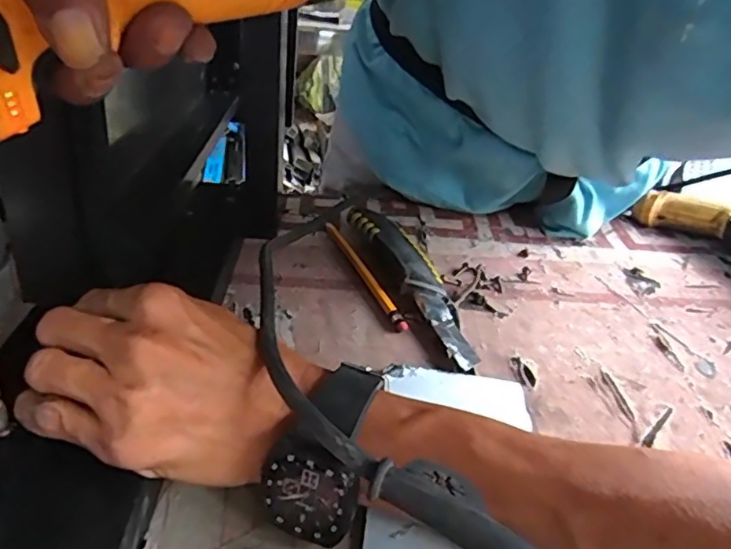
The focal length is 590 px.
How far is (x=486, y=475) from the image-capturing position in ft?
0.725

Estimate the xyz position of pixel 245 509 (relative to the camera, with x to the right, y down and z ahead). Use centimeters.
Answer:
(-5.2, 10.1, 25.5)

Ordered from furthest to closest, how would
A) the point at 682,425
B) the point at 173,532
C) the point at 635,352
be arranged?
1. the point at 635,352
2. the point at 682,425
3. the point at 173,532

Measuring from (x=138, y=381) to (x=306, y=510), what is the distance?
82 millimetres

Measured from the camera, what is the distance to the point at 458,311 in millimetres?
406

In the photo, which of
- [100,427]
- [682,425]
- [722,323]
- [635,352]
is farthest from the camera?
[722,323]

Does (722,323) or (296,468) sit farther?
(722,323)

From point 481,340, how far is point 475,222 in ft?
0.569

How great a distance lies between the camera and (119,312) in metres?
0.242

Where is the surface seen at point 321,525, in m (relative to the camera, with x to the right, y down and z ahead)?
(-0.017, 0.098, 0.229)

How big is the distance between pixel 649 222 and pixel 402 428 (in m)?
0.416

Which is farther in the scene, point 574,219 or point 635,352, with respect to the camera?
point 574,219

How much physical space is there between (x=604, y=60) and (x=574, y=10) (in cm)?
2.5

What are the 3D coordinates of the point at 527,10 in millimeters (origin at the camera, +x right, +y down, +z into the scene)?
(69, -112, 251)

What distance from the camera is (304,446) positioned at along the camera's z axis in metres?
0.226

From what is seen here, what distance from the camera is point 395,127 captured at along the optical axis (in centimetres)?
48.3

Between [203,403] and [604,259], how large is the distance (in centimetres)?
37.9

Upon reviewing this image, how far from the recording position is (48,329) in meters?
0.236

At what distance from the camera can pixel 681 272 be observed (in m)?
0.487

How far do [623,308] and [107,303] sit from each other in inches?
13.70

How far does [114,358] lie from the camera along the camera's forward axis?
0.222 meters

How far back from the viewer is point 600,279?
1.527 ft

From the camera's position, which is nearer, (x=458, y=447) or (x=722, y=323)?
(x=458, y=447)
